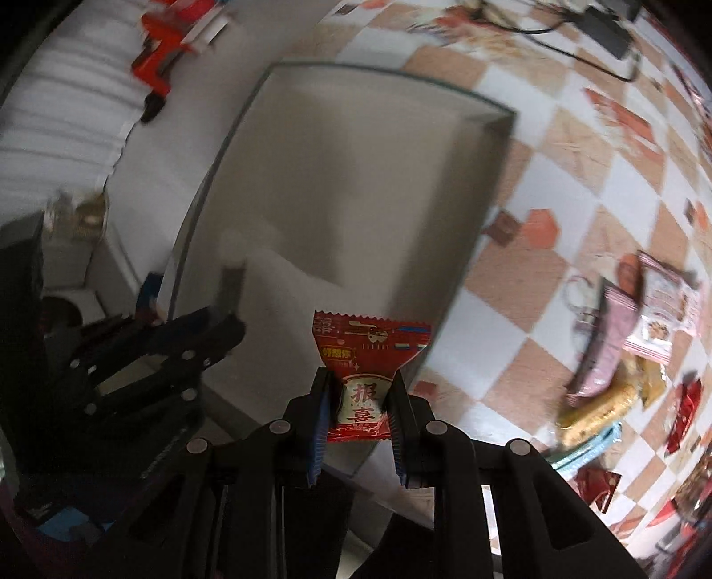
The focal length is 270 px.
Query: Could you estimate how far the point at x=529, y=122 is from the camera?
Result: 15.3cm
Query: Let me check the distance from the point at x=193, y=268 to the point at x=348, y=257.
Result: 15.2cm
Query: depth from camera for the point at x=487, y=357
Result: 18.7cm
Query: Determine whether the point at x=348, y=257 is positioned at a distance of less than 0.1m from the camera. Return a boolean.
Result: false
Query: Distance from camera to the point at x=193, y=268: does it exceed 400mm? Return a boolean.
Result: false
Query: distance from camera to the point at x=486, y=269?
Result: 18.1cm
